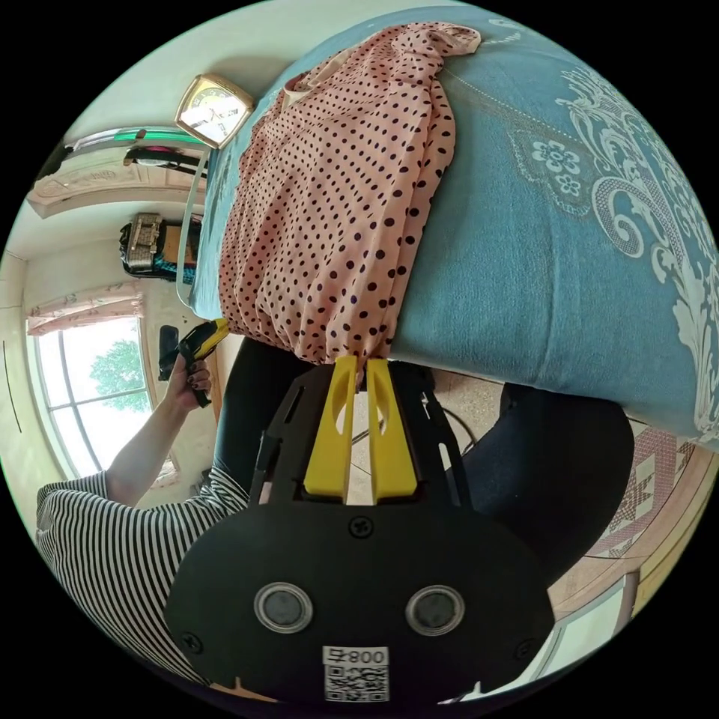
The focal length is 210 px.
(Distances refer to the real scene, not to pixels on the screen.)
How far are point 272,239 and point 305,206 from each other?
8.6cm

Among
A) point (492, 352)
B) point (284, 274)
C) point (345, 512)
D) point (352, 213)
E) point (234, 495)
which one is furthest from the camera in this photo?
point (234, 495)

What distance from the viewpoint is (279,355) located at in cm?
36.1

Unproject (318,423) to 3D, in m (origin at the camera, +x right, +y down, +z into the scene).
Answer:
(-0.017, 0.023, 0.080)

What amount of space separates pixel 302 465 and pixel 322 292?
0.156 meters

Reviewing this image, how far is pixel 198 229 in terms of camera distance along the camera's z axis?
1506 mm

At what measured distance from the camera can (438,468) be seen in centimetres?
6.3

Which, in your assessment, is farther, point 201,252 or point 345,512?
point 201,252

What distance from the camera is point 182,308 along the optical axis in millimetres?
2213

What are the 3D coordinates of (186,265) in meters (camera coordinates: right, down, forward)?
(-1.918, -1.086, 1.650)

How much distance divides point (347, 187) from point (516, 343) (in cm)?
21.1

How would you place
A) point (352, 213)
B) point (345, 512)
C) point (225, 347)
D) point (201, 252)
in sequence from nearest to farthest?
1. point (345, 512)
2. point (352, 213)
3. point (201, 252)
4. point (225, 347)

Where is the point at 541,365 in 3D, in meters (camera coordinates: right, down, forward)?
(0.115, 0.000, 0.105)

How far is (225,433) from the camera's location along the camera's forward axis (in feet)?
1.167

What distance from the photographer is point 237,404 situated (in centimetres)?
35.6

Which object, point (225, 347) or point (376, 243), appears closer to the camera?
point (376, 243)

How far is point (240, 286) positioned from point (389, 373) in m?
0.302

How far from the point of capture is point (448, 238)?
0.415 feet

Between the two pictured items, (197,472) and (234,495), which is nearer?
(234,495)

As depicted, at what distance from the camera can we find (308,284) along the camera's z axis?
0.210 meters

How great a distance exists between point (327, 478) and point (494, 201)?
0.603 ft

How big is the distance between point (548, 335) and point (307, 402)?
0.462ft

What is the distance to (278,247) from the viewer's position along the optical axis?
0.258 m
